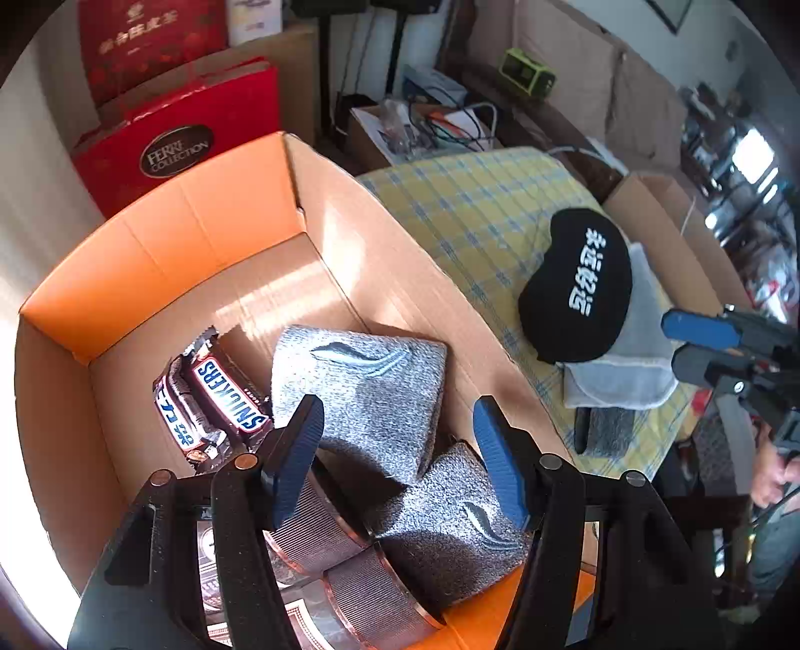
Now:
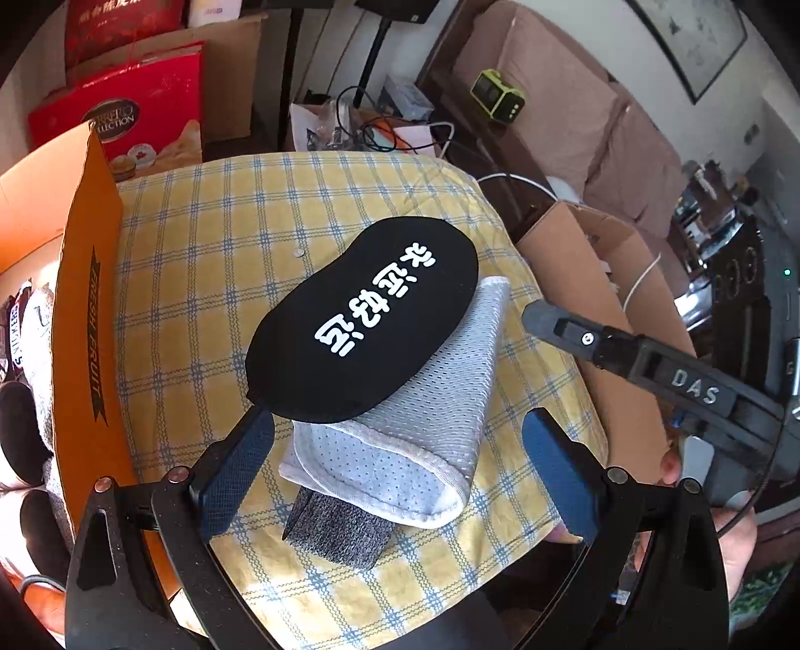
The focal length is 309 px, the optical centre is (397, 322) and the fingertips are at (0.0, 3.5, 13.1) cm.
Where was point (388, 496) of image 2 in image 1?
[636, 393]
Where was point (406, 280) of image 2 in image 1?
[597, 257]
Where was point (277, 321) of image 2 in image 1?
[536, 300]
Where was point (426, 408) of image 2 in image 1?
[640, 332]
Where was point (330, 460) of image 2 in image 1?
[598, 384]
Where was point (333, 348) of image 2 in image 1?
[582, 311]
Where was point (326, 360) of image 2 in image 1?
[582, 319]
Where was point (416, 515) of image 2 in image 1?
[651, 400]
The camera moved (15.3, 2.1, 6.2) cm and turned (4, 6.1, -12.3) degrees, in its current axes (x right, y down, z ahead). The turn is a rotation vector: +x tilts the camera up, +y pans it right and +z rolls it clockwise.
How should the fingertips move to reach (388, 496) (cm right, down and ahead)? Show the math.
Same point in image 1: (636, 393)
Lens distortion: too large to triangulate
Estimated depth ≈ 13.5 cm
Right of the camera ≈ -0.4 cm
Down from the camera ≈ 8.6 cm
Offset = (right, down, depth) − fingertips = (-0.4, 8.6, 13.5) − (0.0, 3.5, 13.1) = (-0.4, 5.1, 0.4) cm
Between the fingers? no
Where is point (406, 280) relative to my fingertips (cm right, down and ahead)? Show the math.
Same point in image 1: (597, 257)
Lens distortion: too large to triangulate
Estimated depth ≈ 18.7 cm
Right of the camera = (x − centre x) × depth / focal length = (406 − 397) × 18.7 / 309 = 0.5 cm
Down from the camera = (y − centre y) × depth / focal length = (280 − 322) × 18.7 / 309 = -2.5 cm
Offset = (right, down, depth) − fingertips = (0.5, -2.5, 18.7) − (0.0, 3.5, 13.1) = (0.5, -6.0, 5.6) cm
Between the fingers? no
